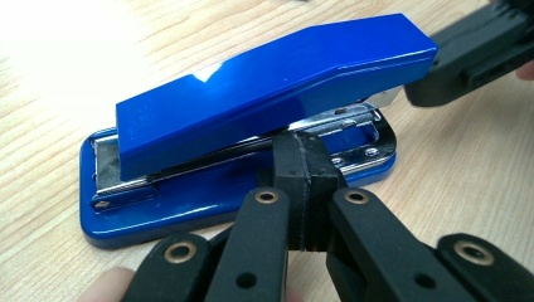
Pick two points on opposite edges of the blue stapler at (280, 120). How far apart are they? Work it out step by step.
Physical span ≈ 13.0 cm
Edge pixels: (79, 175), (398, 89)
Apparent span = sqrt((398 - 79)^2 + (175 - 89)^2) = 330 px
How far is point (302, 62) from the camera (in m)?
0.085
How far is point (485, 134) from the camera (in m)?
0.153
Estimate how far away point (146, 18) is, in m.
0.180
